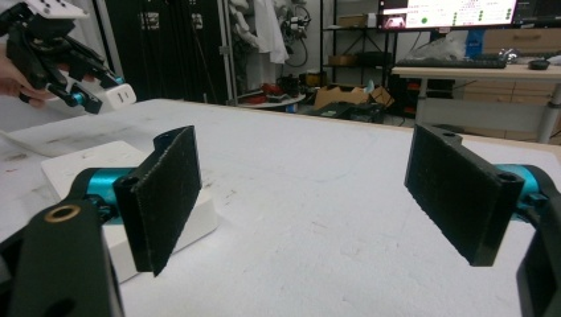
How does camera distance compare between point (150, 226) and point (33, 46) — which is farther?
point (33, 46)

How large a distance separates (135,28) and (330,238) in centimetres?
205.0

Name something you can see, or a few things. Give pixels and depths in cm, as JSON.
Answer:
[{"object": "charger", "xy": [119, 95], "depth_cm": 38.9}]

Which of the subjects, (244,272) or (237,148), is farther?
(237,148)

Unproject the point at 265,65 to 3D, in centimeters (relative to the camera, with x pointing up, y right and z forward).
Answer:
(105.0, -17.0, 325.6)

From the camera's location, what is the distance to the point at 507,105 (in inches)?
57.71

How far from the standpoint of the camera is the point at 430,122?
170.4cm

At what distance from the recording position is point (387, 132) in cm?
43.1

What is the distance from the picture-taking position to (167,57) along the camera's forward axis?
1384 mm

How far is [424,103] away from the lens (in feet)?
5.490

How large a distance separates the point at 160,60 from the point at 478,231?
145.6cm

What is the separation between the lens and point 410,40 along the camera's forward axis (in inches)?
109.09

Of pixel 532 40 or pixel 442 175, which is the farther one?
pixel 532 40

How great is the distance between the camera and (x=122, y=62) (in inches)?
69.85

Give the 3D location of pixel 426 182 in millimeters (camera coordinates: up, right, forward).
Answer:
(-9, 52, 101)

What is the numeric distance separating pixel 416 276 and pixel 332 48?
3.458m

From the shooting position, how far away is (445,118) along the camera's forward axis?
1.654 m

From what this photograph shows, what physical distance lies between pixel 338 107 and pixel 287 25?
1658mm
